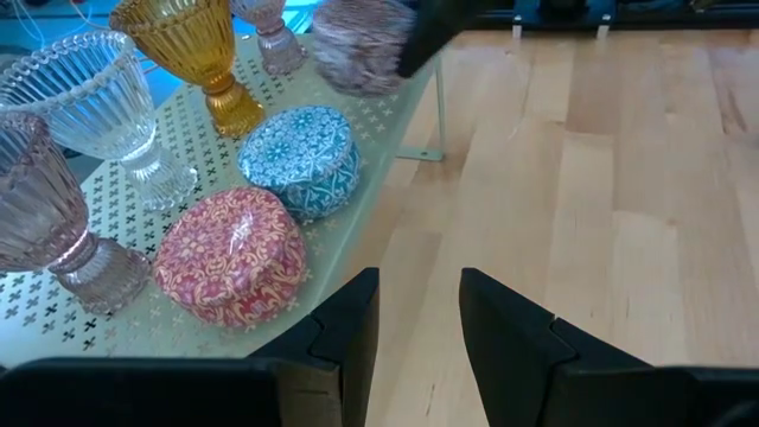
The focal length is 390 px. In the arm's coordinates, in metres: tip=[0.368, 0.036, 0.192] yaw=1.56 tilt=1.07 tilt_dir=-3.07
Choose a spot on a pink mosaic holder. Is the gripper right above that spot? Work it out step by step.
Pink mosaic holder: pixel (231, 256)
Going straight down, the gripper lands: below the image
Offset right in the image ≈ -0.079 m
Offset up in the image ≈ 0.037 m
Image right, in the arm's axes = (cos(yaw), sin(yaw)) = (cos(1.56), sin(1.56)) = (0.011, 1.000)
Image up, in the arm's axes = (-sin(yaw), cos(yaw)) = (-1.000, 0.011)
Move = offset right · image right + offset up · image up = -0.079 · (0.011, 1.000) + 0.037 · (-1.000, 0.011) = (-0.038, -0.079) m
Target = tip + move = (0.368, 0.036) + (-0.038, -0.079) = (0.330, -0.043) m
Distance to move = √((-0.038)² + (-0.079)²) = 0.088 m
Lined up (within 0.02 m)? 0.088 ≥ 0.02, so no
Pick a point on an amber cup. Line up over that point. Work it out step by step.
Amber cup: pixel (189, 48)
Going straight down, the gripper lands: below the image
Offset right in the image ≈ -0.127 m
Offset up in the image ≈ 0.170 m
Image right, in the arm's axes = (cos(yaw), sin(yaw)) = (cos(1.56), sin(1.56)) = (0.011, 1.000)
Image up, in the arm's axes = (-sin(yaw), cos(yaw)) = (-1.000, 0.011)
Move = offset right · image right + offset up · image up = -0.127 · (0.011, 1.000) + 0.170 · (-1.000, 0.011) = (-0.171, -0.125) m
Target = tip + move = (0.368, 0.036) + (-0.171, -0.125) = (0.197, -0.089) m
Distance to move = √((-0.171)² + (-0.125)²) = 0.212 m
Lined up before moving (within 0.02 m)? 0.212 ≥ 0.02, so no
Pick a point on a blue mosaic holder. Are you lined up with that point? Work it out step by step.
Blue mosaic holder: pixel (297, 154)
Going straight down, the gripper lands: below the image
Offset right in the image ≈ -0.057 m
Offset up in the image ≈ 0.092 m
Image right, in the arm's axes = (cos(yaw), sin(yaw)) = (cos(1.56), sin(1.56)) = (0.011, 1.000)
Image up, in the arm's axes = (-sin(yaw), cos(yaw)) = (-1.000, 0.011)
Move = offset right · image right + offset up · image up = -0.057 · (0.011, 1.000) + 0.092 · (-1.000, 0.011) = (-0.093, -0.056) m
Target = tip + move = (0.368, 0.036) + (-0.093, -0.056) = (0.275, -0.020) m
Distance to move = √((-0.093)² + (-0.056)²) = 0.109 m
Lined up (within 0.02 m)? 0.109 ≥ 0.02, so no
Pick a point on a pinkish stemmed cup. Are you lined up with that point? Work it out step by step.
Pinkish stemmed cup: pixel (48, 195)
Going straight down, the gripper lands: below the image
Offset right in the image ≈ -0.147 m
Offset up in the image ≈ 0.049 m
Image right, in the arm's axes = (cos(yaw), sin(yaw)) = (cos(1.56), sin(1.56)) = (0.011, 1.000)
Image up, in the arm's axes = (-sin(yaw), cos(yaw)) = (-1.000, 0.011)
Move = offset right · image right + offset up · image up = -0.147 · (0.011, 1.000) + 0.049 · (-1.000, 0.011) = (-0.051, -0.146) m
Target = tip + move = (0.368, 0.036) + (-0.051, -0.146) = (0.317, -0.110) m
Distance to move = √((-0.051)² + (-0.146)²) = 0.155 m
Lined up (within 0.02 m)? 0.155 ≥ 0.02, so no
